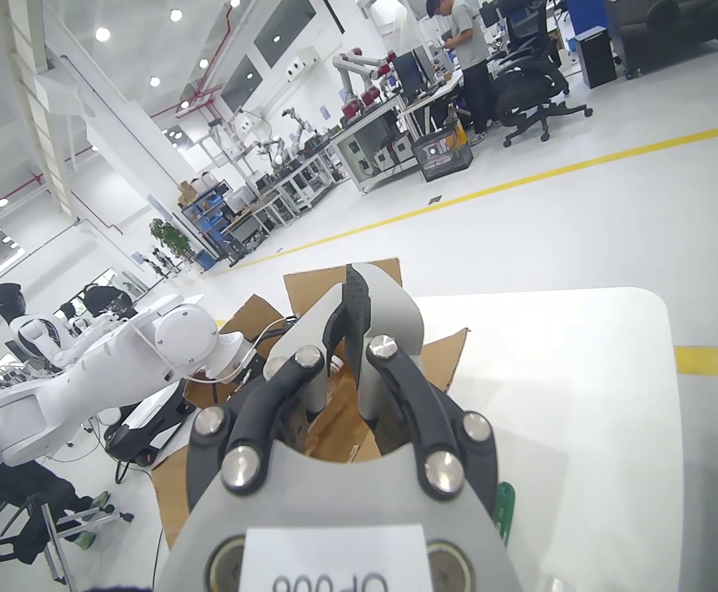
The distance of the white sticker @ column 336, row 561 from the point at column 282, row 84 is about 7.4 m.
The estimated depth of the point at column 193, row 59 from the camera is 5.8 m.
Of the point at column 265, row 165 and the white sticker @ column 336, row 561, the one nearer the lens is the white sticker @ column 336, row 561.
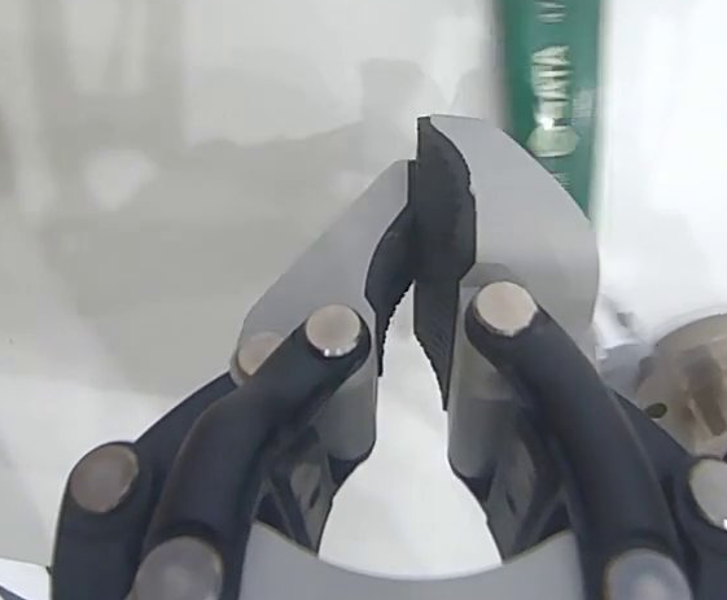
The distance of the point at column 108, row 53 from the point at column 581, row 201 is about 0.1 m.
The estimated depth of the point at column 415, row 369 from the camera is 0.2 m.
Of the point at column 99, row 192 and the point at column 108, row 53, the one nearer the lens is the point at column 108, row 53.
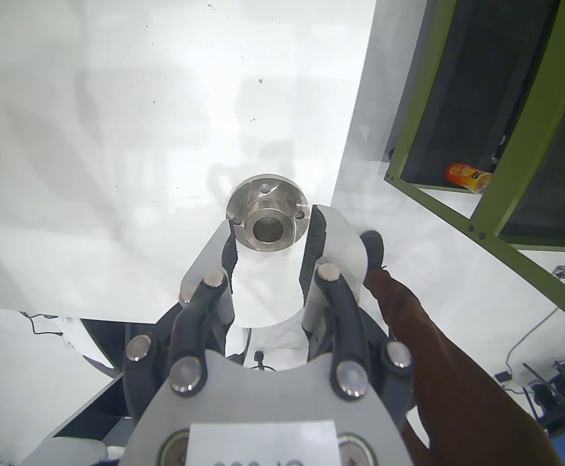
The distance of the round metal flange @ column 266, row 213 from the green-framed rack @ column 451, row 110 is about 0.7 m.
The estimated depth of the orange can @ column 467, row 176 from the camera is 0.6 m.
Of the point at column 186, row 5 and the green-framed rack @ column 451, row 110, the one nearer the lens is the point at column 186, row 5.
